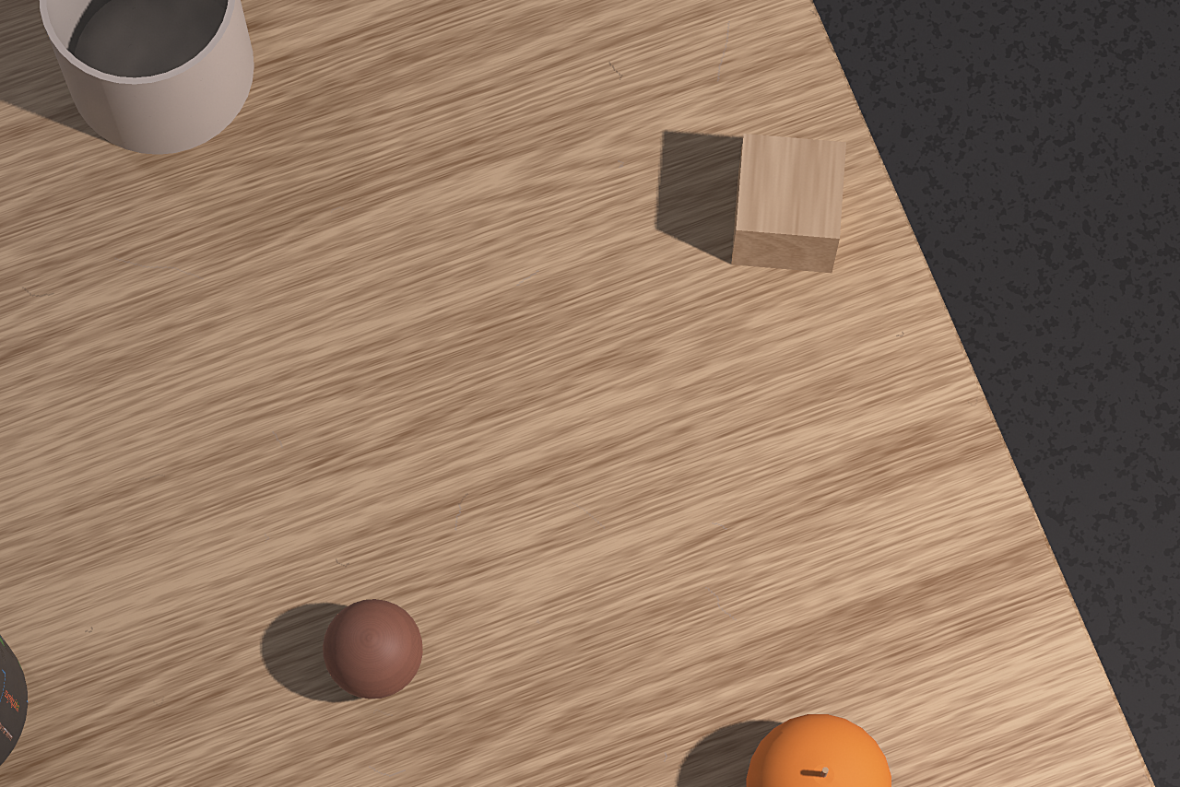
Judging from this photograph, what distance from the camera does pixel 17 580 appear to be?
4.597 ft

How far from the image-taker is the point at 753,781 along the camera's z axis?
133.7 cm

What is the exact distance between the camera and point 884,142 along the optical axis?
2257mm

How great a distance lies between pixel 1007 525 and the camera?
4.627ft

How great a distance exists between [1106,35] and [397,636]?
3.568ft

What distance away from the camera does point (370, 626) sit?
53.26 inches

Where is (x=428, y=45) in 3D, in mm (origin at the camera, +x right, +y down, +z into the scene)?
(-74, -159, 1476)

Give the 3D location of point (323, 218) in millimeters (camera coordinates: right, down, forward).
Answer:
(-120, -78, 1451)

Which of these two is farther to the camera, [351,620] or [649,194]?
[649,194]

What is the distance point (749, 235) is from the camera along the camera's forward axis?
4.616 feet

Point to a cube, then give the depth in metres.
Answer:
(788,203), 1.406 metres

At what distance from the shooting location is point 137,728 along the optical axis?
1382 millimetres

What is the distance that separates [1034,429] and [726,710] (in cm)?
85.3

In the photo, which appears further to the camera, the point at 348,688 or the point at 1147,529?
the point at 1147,529

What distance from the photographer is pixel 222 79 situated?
1.420 m

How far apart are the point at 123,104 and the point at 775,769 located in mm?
403

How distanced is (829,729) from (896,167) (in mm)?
972

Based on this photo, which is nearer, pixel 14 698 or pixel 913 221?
pixel 14 698
